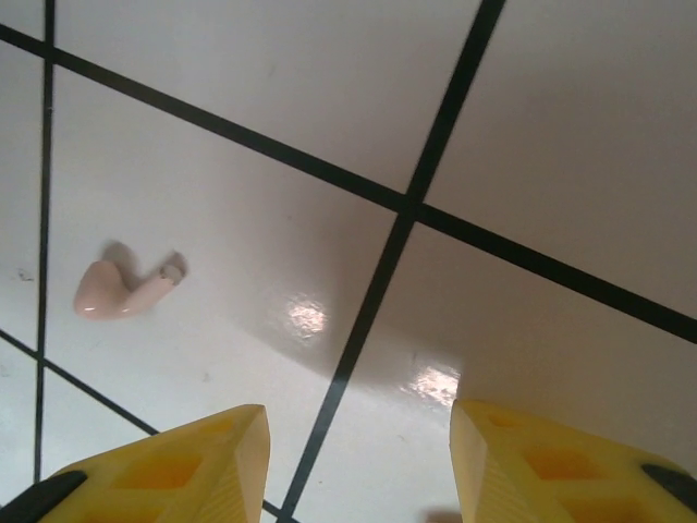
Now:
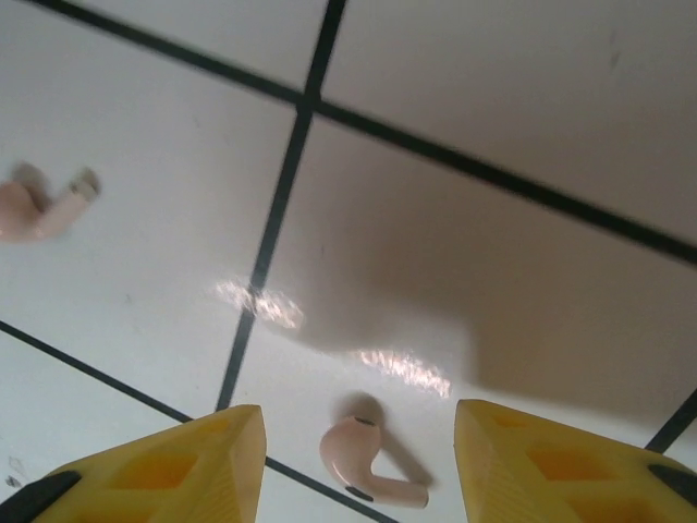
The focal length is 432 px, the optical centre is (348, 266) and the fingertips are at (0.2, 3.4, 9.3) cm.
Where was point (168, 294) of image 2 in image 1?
[248, 377]
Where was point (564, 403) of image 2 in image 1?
out of view
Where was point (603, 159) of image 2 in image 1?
out of view
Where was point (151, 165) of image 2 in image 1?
[240, 254]
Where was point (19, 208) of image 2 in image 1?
[109, 287]
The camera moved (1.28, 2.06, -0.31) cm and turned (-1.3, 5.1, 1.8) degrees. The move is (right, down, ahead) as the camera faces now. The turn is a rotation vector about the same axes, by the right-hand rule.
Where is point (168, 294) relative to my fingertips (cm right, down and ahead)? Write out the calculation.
In image 1: (248, 377)
Lens distortion: small
With the camera's turn undone = (248, 377) rotated by (1.3, -5.1, -1.8) degrees = (211, 373)
Shift in y = 373 − 294 = 79 px
Pixels from centre = 373 − 266 = 107 px
Depth = (focal length × move down − pixels from centre × move ahead) / shift = (432 × 2.06 − 107 × (-0.31)) / 79 = (889.92 − (-33.17)) / 79 = 923.09 / 79 = 11.7 cm
Right of the camera = (x − centre x) × depth / focal length = (168 − 348) × 11.7 / 432 = -4.9 cm
Down from the camera = (y − centre y) × depth / focal length = (294 − 266) × 11.7 / 432 = 0.8 cm
From the fingertips = (right, down, depth) − fingertips = (-4.9, 0.8, 11.7) − (0.2, 3.4, 9.3) = (-5.1, -2.6, 2.4) cm
Between the fingers? no
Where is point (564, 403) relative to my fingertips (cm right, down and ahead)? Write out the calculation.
In image 1: out of view, so can't triangulate
Depth ≈ 9.8 cm
Right of the camera = (x − centre x) × depth / focal length = (564 − 348) × 9.8 / 432 = 4.9 cm
Down from the camera = (y − centre y) × depth / focal length = (403 − 266) × 9.8 / 432 = 3.1 cm
From the fingertips = (right, down, depth) − fingertips = (4.9, 3.1, 9.8) − (0.2, 3.4, 9.3) = (4.7, -0.3, 0.5) cm
Between the fingers? maybe
